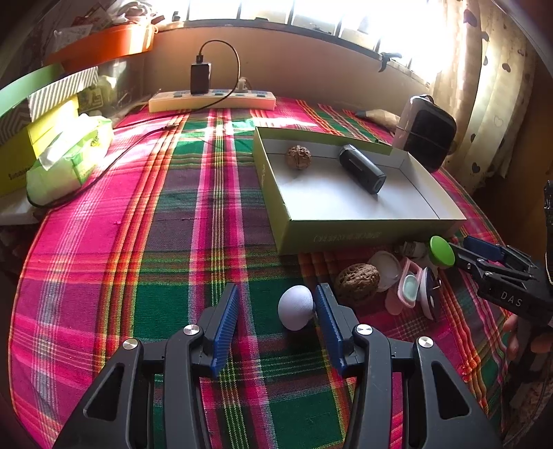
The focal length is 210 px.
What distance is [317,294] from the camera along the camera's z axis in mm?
112

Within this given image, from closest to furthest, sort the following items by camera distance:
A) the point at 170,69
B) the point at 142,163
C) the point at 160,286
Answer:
the point at 160,286 → the point at 142,163 → the point at 170,69

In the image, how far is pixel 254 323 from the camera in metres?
0.12

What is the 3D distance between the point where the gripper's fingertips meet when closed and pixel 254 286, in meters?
0.01

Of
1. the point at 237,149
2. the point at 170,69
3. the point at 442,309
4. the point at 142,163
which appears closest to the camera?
the point at 442,309

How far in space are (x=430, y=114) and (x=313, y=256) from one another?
33.2 cm

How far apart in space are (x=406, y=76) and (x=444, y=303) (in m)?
0.72

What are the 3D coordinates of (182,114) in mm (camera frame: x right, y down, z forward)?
(-169, -217, 312)

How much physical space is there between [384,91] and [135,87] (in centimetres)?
73.1

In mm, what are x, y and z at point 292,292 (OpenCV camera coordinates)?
(9, 31, 111)

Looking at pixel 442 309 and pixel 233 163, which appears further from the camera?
pixel 233 163

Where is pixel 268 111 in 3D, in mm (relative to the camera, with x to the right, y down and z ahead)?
(-16, -237, 359)

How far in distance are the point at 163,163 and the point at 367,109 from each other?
25.23 inches

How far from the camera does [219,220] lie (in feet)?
0.54

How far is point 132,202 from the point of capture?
16.0 centimetres

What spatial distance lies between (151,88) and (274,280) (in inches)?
24.23

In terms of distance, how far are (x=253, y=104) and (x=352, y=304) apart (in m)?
0.39

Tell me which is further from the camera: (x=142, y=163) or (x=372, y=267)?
(x=142, y=163)

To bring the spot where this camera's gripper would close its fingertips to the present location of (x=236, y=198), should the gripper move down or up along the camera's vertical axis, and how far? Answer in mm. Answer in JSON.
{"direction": "up", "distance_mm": 66}

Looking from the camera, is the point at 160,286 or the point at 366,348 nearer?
the point at 366,348

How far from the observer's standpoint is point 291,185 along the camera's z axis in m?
0.20

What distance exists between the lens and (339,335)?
0.07 meters

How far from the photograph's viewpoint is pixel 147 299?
0.11m

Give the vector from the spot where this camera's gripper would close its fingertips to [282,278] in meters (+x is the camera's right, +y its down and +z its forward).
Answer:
(0.004, -0.006, 0.009)

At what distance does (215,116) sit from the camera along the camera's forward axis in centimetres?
31.2

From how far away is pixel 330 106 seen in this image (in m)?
0.49

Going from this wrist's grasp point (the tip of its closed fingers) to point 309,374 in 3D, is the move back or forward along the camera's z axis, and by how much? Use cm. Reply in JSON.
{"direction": "back", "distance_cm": 2.9}
